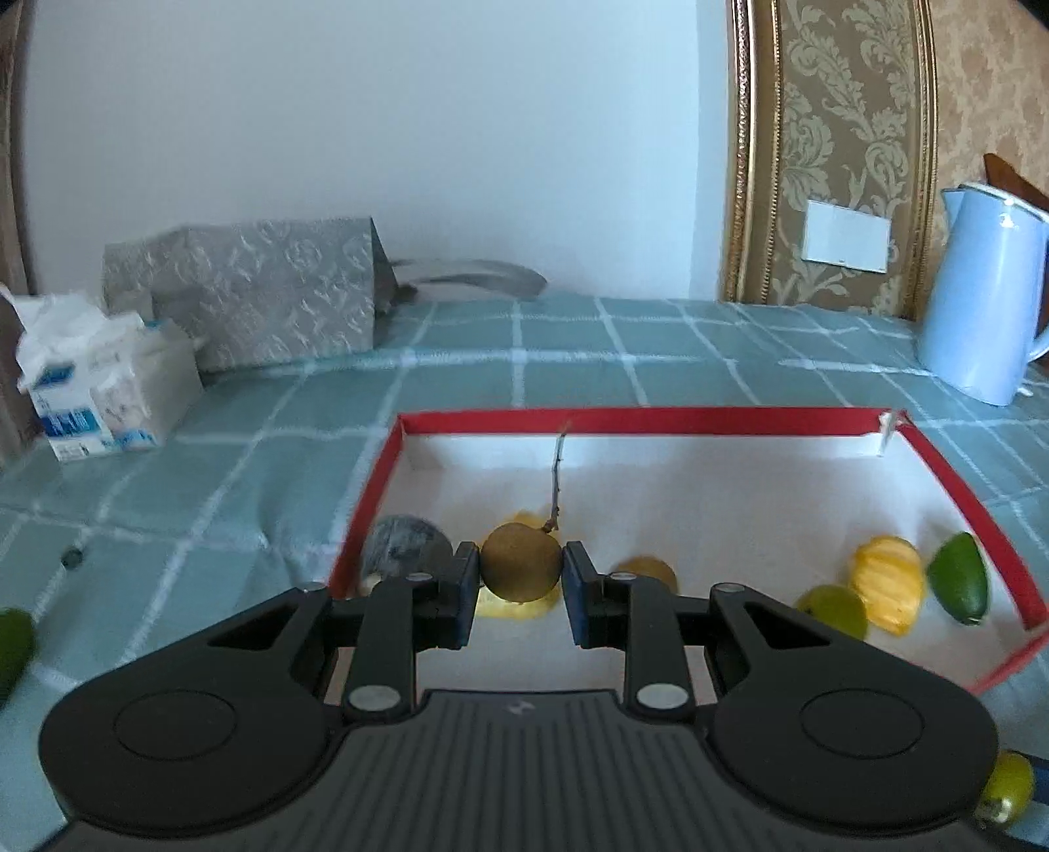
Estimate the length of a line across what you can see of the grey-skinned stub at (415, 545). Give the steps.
Actual size ~ 3.5 cm
Opposite edges: (360, 558), (447, 538)
Apparent size = sqrt((447 - 360)**2 + (558 - 538)**2) = 89 px
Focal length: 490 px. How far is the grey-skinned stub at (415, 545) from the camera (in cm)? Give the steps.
Depth = focal length * actual size / apparent size = 490 * 3.5 / 89 = 19.3 cm
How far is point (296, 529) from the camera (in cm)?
23.1
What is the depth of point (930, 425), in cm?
31.5
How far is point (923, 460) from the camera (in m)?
0.228
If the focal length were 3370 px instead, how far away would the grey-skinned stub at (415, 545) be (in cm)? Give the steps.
Depth = focal length * actual size / apparent size = 3370 * 3.5 / 89 = 132.5 cm
